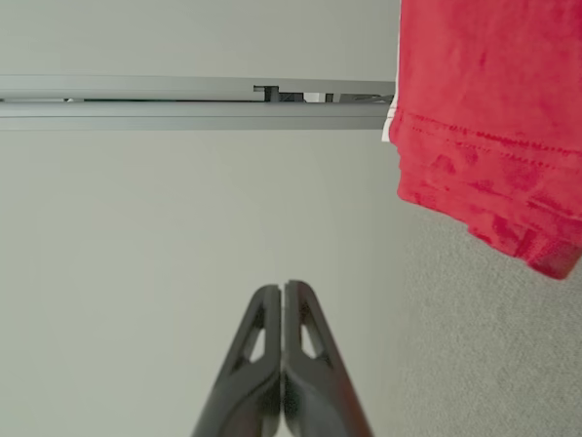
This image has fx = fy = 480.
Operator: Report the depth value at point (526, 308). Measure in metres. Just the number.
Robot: 0.237
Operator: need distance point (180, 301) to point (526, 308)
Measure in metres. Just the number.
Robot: 0.636
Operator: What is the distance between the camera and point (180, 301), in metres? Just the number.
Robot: 0.790
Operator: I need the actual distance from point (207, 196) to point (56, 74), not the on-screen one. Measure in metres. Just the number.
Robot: 0.258
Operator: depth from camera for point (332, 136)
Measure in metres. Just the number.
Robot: 0.715
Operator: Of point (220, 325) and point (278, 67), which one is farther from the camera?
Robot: point (220, 325)
